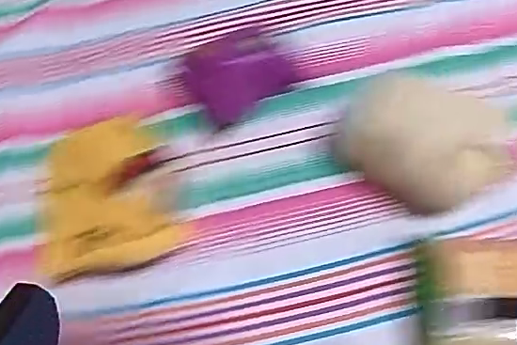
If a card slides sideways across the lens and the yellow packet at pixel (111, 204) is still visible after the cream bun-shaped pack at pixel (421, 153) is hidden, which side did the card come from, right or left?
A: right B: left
A
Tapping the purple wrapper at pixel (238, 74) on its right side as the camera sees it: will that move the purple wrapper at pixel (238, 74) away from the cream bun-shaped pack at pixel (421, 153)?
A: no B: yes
B
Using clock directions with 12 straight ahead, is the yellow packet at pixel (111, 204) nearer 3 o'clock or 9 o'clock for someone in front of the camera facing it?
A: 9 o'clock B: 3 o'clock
B
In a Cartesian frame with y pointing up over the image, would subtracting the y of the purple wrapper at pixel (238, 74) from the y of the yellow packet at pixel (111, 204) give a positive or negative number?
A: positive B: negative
B
